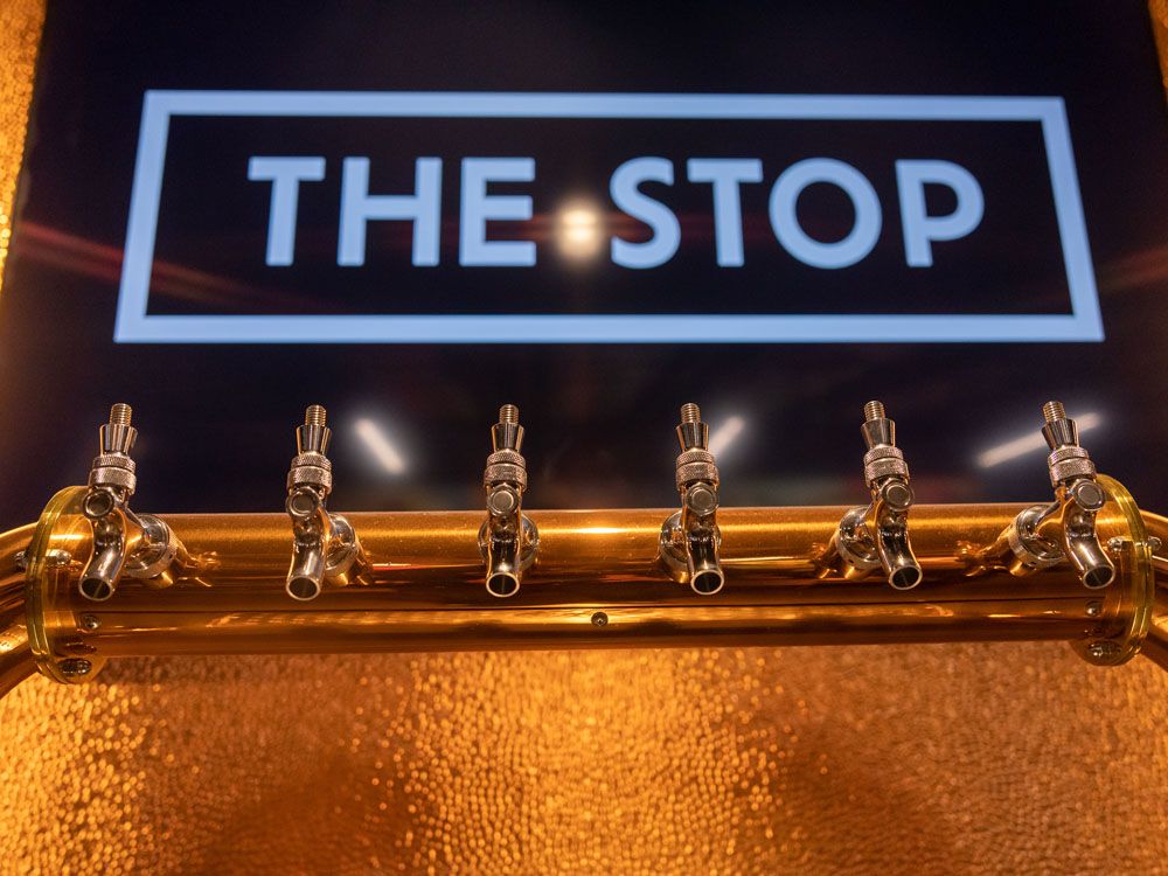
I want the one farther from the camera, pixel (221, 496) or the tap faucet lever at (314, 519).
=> pixel (221, 496)
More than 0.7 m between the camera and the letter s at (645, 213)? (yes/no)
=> yes
